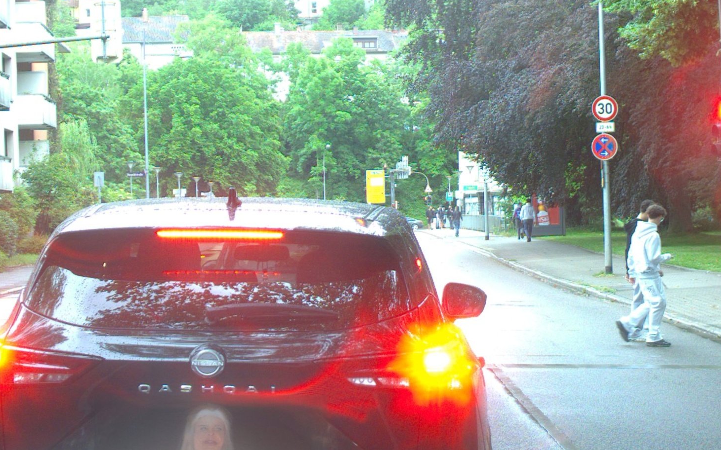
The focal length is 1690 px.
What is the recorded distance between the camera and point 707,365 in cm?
1805

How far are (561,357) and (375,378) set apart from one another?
1411 centimetres

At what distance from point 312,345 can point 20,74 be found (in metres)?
53.6

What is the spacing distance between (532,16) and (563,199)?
43.4 ft

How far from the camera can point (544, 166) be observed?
190 feet

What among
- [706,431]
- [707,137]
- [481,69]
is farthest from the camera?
[481,69]

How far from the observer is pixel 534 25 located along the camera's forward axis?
48748mm

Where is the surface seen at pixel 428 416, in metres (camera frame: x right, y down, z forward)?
(0.21, 0.58, 5.17)

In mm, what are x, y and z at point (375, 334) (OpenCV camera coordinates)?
(45, 330, 5129)

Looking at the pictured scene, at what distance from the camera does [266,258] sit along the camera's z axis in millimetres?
5239

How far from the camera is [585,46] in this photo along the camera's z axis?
47.4m

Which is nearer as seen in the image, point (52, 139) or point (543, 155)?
point (543, 155)

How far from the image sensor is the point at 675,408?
13.9 m

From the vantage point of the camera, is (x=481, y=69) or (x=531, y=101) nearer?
(x=531, y=101)

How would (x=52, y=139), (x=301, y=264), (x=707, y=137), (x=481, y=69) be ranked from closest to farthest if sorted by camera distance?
1. (x=301, y=264)
2. (x=707, y=137)
3. (x=481, y=69)
4. (x=52, y=139)

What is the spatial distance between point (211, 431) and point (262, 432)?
15 cm

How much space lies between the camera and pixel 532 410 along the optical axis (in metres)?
13.8

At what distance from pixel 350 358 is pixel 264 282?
0.35m

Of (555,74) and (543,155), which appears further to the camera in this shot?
(543,155)

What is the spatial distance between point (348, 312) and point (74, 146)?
7095 centimetres

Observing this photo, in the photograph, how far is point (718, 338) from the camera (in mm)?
21764

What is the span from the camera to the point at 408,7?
65.4m

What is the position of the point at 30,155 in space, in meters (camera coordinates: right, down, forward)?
(-12.54, -2.63, 64.44)
